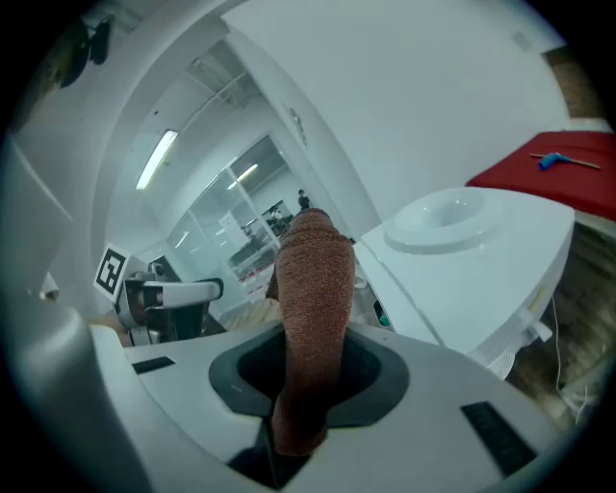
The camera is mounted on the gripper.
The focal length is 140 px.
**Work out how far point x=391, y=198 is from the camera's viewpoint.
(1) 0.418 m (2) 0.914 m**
(1)

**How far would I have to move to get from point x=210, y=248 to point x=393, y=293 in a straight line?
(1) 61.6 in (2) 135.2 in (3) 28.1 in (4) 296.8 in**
(2)

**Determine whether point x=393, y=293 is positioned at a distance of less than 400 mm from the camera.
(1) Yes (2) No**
(1)

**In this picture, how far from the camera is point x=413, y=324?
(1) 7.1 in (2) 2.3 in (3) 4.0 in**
(3)

